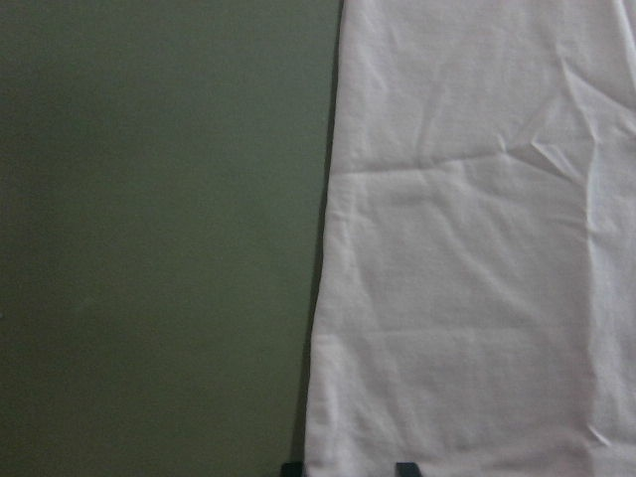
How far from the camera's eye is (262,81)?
174mm

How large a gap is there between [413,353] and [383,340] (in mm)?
12

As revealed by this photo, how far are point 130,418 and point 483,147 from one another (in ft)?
0.533

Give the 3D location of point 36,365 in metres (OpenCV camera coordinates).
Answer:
(-0.093, 0.041, 0.153)

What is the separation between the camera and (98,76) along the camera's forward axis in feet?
0.545

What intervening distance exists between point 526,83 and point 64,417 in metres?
0.211

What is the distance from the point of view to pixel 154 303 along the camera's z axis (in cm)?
16.0

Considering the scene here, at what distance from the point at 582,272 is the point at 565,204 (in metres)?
0.028

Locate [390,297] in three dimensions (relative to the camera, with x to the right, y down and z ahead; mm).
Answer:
(26, 21, 170)

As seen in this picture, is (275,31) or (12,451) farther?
(275,31)

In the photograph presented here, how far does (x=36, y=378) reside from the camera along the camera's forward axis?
0.499ft

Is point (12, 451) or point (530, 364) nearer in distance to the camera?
point (12, 451)

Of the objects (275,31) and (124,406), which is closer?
(124,406)

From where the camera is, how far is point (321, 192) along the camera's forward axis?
0.172 m

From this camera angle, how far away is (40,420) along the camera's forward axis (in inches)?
5.94

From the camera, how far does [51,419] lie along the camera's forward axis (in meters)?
0.151

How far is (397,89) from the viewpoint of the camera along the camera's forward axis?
0.180 m

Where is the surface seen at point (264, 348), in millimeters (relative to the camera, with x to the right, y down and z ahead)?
(-19, 38, 163)

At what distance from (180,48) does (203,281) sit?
0.087 metres

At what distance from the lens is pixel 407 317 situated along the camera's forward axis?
0.170m

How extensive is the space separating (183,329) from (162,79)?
0.090 m
